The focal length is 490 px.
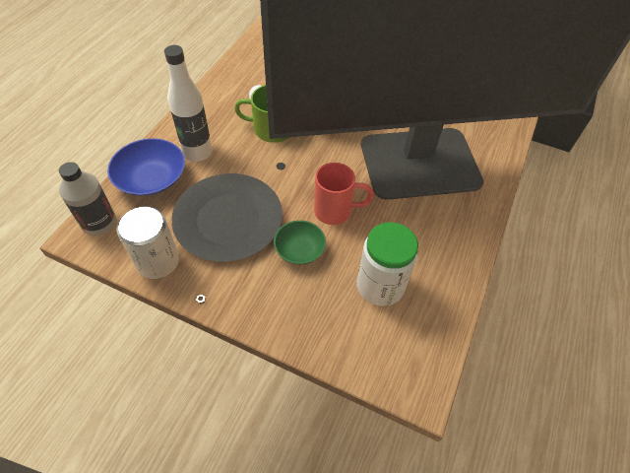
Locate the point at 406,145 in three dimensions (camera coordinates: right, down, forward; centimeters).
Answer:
(18.2, -18.2, 97.4)

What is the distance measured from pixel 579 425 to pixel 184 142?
1.501m

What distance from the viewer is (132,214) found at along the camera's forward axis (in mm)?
758

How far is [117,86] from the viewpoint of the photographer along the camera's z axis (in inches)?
96.28

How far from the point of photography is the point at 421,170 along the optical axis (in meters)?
0.961

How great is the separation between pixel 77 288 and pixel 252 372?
2.422ft

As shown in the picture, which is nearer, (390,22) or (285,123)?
(390,22)

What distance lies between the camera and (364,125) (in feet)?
2.857

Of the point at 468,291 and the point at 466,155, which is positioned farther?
the point at 466,155

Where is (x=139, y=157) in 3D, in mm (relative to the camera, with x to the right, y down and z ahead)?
(-345, -156, 957)

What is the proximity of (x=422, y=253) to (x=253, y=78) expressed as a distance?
1.895 feet

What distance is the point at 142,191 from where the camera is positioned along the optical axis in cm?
91.8

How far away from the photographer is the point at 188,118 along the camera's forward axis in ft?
2.888

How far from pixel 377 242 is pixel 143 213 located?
365 millimetres

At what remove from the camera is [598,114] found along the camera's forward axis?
7.958 feet

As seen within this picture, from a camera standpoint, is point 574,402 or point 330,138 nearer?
point 330,138

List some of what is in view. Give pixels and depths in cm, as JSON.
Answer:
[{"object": "plate", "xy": [226, 217], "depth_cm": 89.1}, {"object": "bottle", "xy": [86, 200], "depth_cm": 79.1}, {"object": "bowl", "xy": [146, 167], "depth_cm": 95.4}]

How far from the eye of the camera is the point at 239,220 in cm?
88.8
